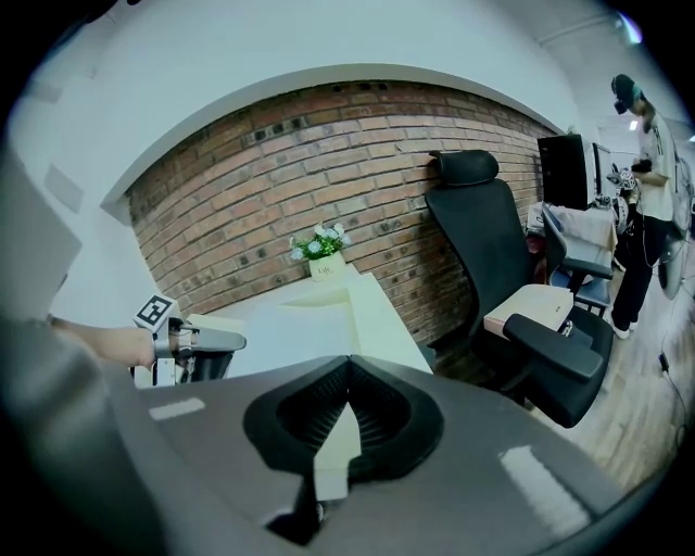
1. Could you estimate how far pixel 455,140 is from the camera?
0.549 m.
2. depth from camera for pixel 422,241
0.682 m.
3. Which is nearest the camera out of pixel 443,267 and pixel 215,297?
Pixel 215,297.
4. Which of the two, pixel 415,213 or pixel 236,316, is further from the camera?
Pixel 415,213.
5. What is the Euclidean distance between pixel 443,267 and pixel 422,241?
0.192 m.
6. How far back from the lens is pixel 295,222?
0.563 m.
